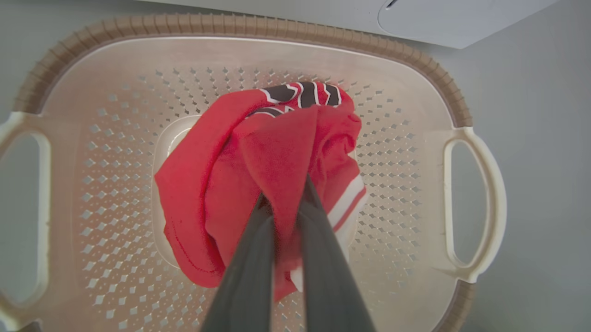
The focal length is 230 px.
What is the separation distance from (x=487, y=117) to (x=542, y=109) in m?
0.123

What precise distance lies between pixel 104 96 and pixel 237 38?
104mm

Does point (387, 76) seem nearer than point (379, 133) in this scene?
Yes

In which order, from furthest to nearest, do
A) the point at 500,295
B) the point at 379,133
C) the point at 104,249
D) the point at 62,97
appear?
the point at 500,295 > the point at 379,133 > the point at 104,249 > the point at 62,97

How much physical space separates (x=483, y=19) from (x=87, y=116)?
39.3cm

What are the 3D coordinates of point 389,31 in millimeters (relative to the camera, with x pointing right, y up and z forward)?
(123, 167, 289)

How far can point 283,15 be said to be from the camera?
270 mm

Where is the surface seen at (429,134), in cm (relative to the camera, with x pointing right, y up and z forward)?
(12.3, 2.4, 20.6)

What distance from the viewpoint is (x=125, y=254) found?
190 mm

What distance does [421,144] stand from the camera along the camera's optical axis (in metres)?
0.216

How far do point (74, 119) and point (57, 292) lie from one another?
0.350ft

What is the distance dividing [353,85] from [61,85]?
20.9 centimetres

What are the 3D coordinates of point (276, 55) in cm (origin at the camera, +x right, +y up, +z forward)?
(-1.3, 8.0, 17.2)

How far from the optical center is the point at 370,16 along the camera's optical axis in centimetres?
26.4

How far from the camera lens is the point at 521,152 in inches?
14.45

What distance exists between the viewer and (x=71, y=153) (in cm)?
14.6

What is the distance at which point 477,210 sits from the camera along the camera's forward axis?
350 millimetres

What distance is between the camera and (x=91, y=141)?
16.0cm

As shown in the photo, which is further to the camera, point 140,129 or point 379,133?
point 379,133

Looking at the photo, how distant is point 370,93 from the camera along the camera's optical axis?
21.6 cm

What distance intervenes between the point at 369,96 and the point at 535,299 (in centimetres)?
48.7

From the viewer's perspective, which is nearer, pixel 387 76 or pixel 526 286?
pixel 387 76

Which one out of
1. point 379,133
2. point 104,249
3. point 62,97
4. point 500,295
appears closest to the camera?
point 62,97
